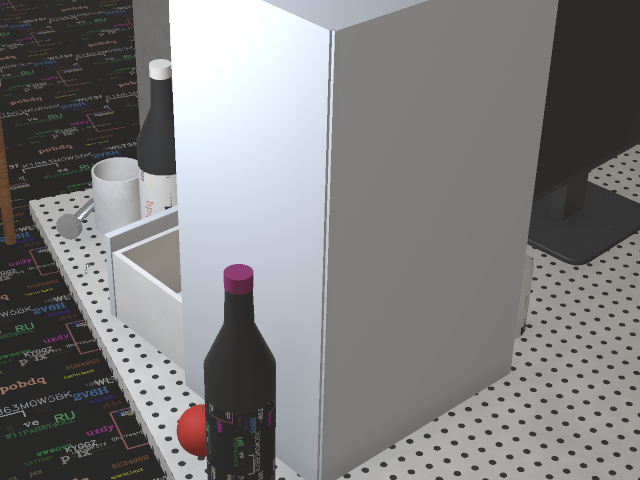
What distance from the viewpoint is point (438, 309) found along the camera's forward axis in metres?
1.438

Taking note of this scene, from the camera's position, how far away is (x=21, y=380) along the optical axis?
276.5 centimetres

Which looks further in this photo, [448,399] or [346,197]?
[448,399]

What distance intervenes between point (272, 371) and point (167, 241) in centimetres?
42.9

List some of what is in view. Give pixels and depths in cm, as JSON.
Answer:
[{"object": "bottle", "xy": [240, 389], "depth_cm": 128.7}, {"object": "bolt", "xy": [73, 222], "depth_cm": 184.6}]

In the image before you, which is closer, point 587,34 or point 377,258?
point 377,258

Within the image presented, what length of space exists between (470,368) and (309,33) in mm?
556

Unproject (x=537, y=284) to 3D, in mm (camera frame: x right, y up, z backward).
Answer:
(311, -64, -1792)

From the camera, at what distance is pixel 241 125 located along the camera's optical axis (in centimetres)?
128.8

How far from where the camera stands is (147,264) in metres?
1.673

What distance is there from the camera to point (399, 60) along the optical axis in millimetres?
1209

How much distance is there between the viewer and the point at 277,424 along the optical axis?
1442 mm

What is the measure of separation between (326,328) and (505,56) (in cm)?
34.4

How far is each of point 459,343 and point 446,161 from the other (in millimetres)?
270

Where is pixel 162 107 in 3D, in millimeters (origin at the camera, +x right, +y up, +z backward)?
(-214, 180, -1700)

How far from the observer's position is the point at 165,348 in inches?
63.47

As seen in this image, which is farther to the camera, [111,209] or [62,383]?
[62,383]

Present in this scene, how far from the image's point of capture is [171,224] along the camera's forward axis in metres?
1.684
